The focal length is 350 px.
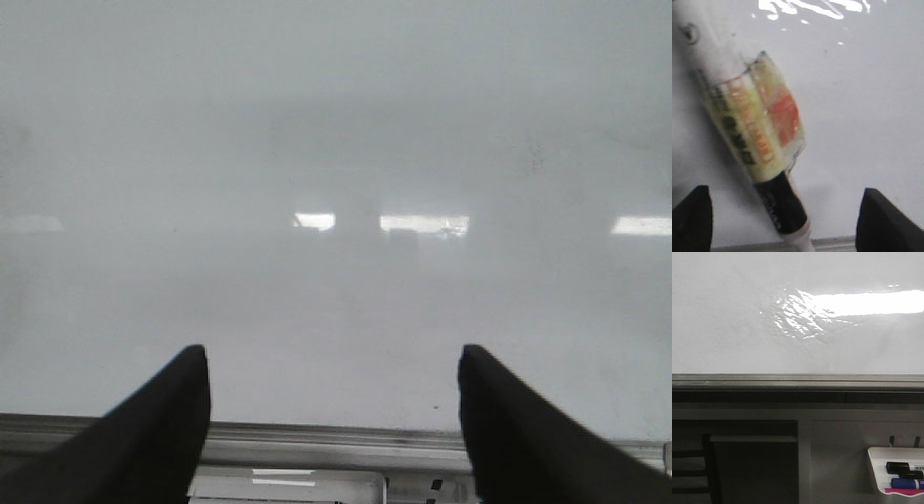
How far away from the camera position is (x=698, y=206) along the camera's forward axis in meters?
0.095

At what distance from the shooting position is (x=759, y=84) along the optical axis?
0.113 meters

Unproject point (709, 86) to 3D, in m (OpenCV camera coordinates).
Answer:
(-0.027, -0.012, 0.106)

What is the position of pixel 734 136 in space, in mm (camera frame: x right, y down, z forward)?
(-21, 4, 115)

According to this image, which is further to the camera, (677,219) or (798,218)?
(798,218)

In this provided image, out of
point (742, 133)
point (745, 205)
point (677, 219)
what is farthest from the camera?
point (745, 205)

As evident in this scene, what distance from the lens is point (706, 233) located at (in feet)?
0.327

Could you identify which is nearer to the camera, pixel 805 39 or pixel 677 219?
pixel 677 219

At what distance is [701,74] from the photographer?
10.4 centimetres

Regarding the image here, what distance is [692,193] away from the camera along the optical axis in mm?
103

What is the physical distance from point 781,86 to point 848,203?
7.5 centimetres

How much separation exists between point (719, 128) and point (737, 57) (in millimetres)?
26

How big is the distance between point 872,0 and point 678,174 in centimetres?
10.4

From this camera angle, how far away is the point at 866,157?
162 mm

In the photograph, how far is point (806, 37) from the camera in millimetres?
133

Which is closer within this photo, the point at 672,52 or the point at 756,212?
the point at 672,52

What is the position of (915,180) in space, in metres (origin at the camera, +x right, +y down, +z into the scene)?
(0.057, 0.026, 0.173)

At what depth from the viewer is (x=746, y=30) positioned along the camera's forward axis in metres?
0.126

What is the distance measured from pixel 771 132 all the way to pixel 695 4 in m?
0.047

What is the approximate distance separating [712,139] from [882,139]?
75 mm

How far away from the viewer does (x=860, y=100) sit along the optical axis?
0.491 feet

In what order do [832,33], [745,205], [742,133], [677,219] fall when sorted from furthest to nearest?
1. [745,205]
2. [832,33]
3. [742,133]
4. [677,219]

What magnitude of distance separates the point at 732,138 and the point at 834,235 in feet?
0.286
